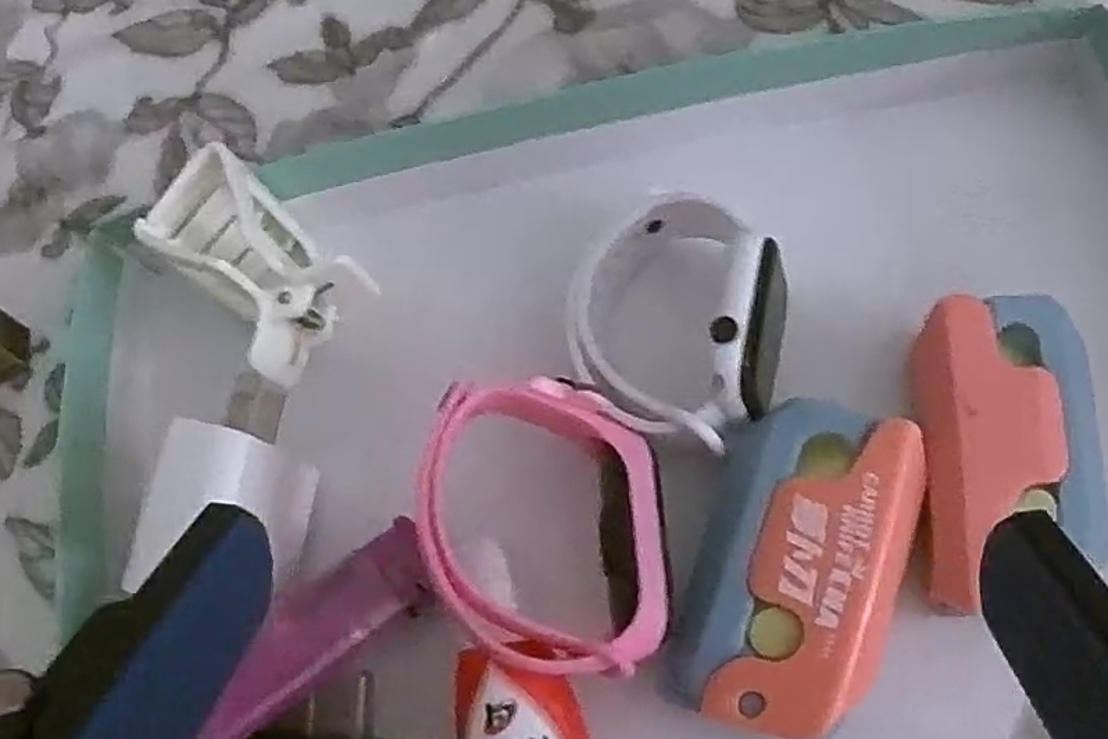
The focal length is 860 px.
need width of the pink watch located at (551, 407)
Answer: About 4.9 centimeters
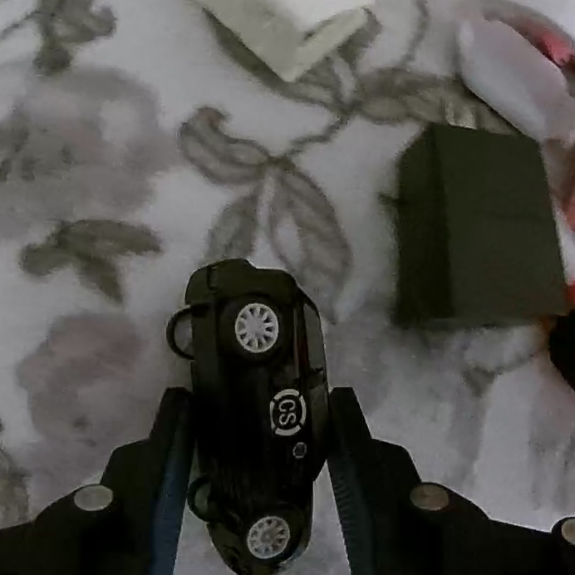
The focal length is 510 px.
need width of the black toy car located at (258, 351)
Answer: About 2.9 centimeters
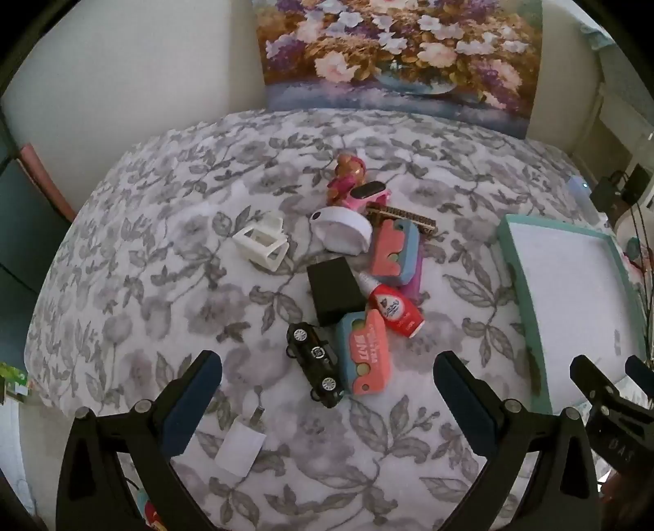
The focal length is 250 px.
need width of the black box located at (337, 295)
Answer: About 4.1 centimeters
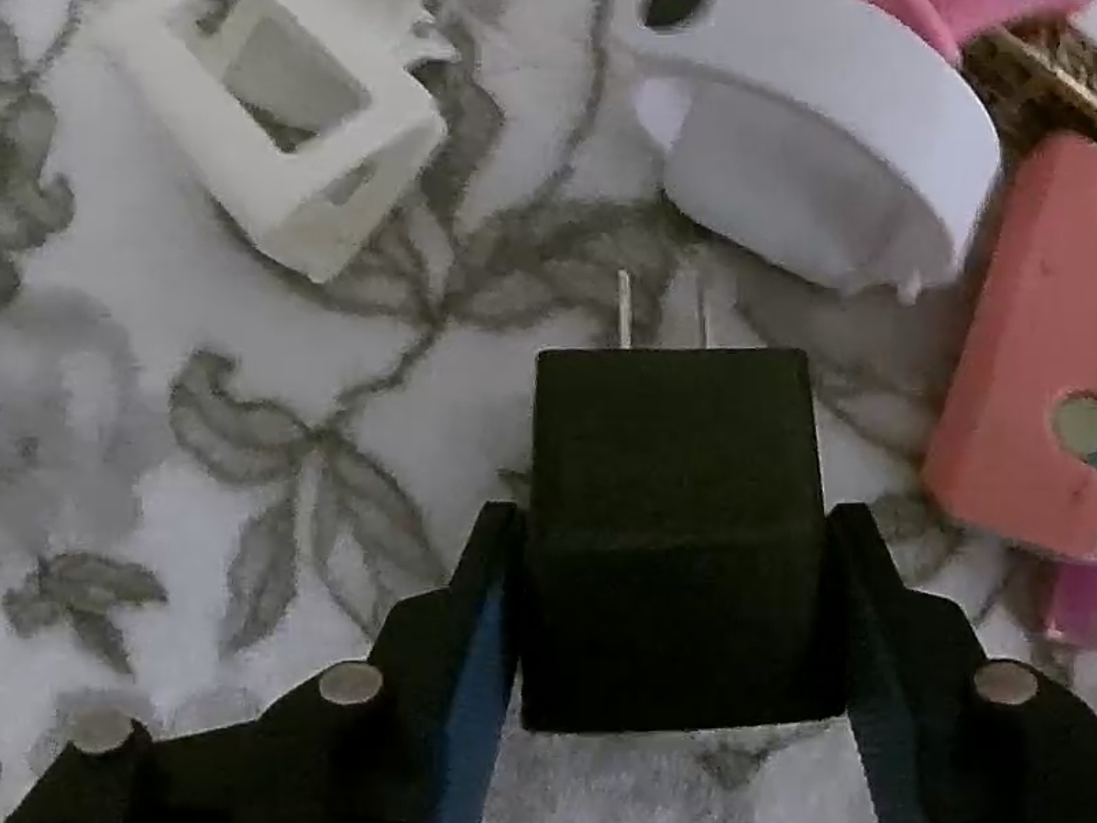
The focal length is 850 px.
need width of the black plug adapter located at (673, 583)
Answer: About 3.7 centimeters
